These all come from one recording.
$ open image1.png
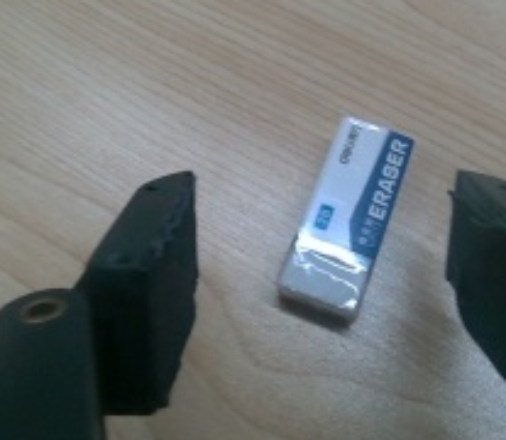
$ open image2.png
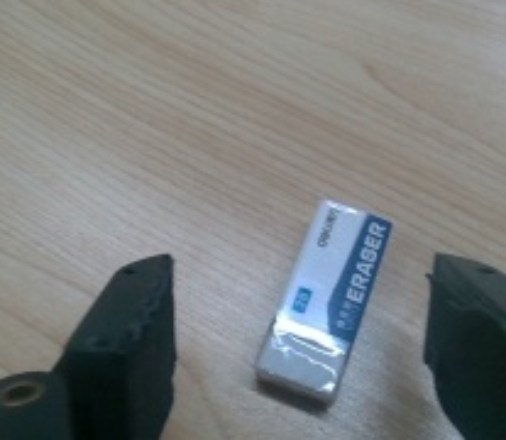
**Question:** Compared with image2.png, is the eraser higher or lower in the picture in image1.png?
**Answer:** Higher

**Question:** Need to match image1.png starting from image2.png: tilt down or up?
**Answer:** Down

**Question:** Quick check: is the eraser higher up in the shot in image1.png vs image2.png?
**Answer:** Yes

